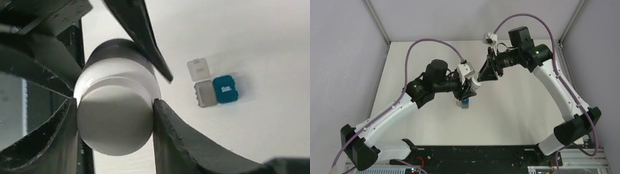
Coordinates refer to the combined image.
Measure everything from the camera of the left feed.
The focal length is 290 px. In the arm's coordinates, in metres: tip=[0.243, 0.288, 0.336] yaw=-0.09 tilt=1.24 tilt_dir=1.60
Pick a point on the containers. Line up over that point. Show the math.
Containers: at (215, 91)
Going straight down, the gripper lands at: (117, 105)
Error right in the image ≈ 0.045 m
Error up in the image ≈ 0.080 m
Image right, in the arm's axes = (cos(yaw), sin(yaw)) = (cos(-0.09), sin(-0.09)) = (0.996, -0.090)
Image up, in the arm's axes = (-sin(yaw), cos(yaw)) = (0.090, 0.996)
Move = error right · image right + error up · image up = 0.045 · (0.996, -0.090) + 0.080 · (0.090, 0.996) = (0.052, 0.076) m
Goal = tip + move = (0.243, 0.288) + (0.052, 0.076) = (0.295, 0.364) m
Length of the move = √(0.052² + 0.076²) = 0.092 m
Already lined up (within 0.02 m)? 0.092 ≥ 0.02, so no
